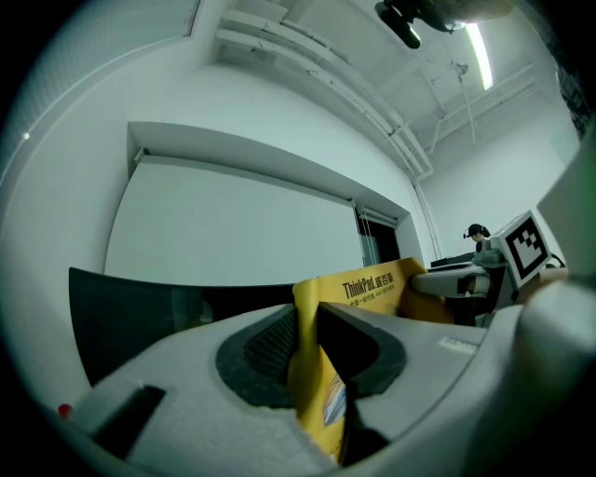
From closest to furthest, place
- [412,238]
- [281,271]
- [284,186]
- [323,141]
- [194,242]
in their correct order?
[194,242] → [281,271] → [284,186] → [323,141] → [412,238]

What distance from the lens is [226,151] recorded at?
0.517 meters

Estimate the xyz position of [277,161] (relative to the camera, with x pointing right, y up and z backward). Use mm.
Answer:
(-121, 362, -623)

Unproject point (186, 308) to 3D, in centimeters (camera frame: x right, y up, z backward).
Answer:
(-14.4, -9.0, -13.5)

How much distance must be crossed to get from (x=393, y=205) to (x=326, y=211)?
77.8 centimetres

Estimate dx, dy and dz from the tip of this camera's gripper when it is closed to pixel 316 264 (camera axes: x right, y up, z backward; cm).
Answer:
(5.9, -7.7, -55.9)

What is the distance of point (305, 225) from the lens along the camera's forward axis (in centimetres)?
70.5

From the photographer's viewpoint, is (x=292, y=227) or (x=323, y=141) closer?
(x=292, y=227)

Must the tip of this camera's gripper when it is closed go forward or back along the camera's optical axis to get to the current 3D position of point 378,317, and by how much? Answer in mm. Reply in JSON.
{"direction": "back", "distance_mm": 30}

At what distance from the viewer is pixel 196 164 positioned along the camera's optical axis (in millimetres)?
495

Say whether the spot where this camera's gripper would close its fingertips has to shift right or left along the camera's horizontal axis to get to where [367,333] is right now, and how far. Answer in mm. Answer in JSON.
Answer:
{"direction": "right", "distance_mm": 27}

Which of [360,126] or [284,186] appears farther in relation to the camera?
[360,126]

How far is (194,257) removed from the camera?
1.354ft

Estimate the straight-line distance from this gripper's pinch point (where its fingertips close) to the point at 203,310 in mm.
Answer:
143

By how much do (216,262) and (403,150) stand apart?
2.458 meters

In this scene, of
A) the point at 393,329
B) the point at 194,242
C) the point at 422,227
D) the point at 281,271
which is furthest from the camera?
the point at 422,227

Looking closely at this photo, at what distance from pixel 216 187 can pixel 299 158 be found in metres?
0.399

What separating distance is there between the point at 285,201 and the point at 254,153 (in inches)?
10.58

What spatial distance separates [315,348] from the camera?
0.100 m

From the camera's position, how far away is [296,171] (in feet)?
2.307

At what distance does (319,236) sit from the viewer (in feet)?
2.405

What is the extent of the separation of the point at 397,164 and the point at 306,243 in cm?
218.9

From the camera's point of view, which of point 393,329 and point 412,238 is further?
point 412,238

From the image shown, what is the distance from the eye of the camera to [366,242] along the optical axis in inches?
43.03

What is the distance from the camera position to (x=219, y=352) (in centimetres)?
4.8

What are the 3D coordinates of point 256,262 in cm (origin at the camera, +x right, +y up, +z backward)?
(-17.7, -9.8, -52.7)

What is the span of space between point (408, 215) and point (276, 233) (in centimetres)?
148.5
